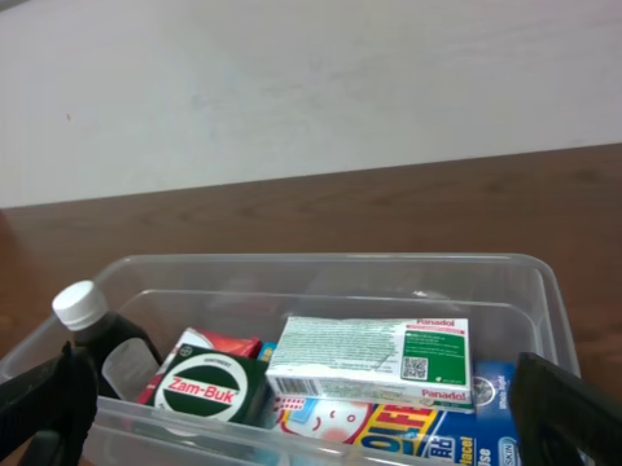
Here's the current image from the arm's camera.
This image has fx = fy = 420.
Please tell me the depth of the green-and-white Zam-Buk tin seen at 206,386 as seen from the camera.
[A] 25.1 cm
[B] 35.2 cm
[A] 25.1 cm
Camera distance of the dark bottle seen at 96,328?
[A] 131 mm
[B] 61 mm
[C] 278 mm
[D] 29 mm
[C] 278 mm
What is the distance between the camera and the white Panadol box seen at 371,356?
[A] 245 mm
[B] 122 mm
[A] 245 mm
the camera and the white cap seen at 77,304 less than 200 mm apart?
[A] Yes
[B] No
[B] No
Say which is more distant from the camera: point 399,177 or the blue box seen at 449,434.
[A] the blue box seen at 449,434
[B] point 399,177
[B] point 399,177
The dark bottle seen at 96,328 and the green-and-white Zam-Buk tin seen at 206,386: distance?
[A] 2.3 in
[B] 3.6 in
[B] 3.6 in
